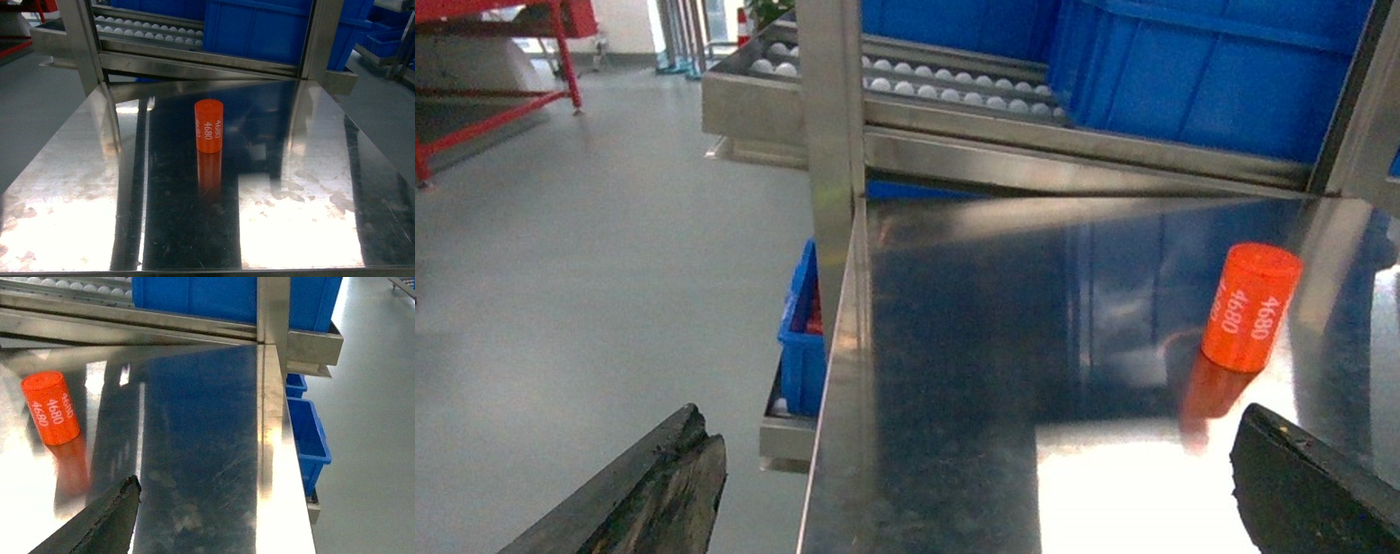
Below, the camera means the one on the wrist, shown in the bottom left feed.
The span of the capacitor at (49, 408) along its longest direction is 9.5cm.
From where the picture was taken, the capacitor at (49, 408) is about 43.2cm away.
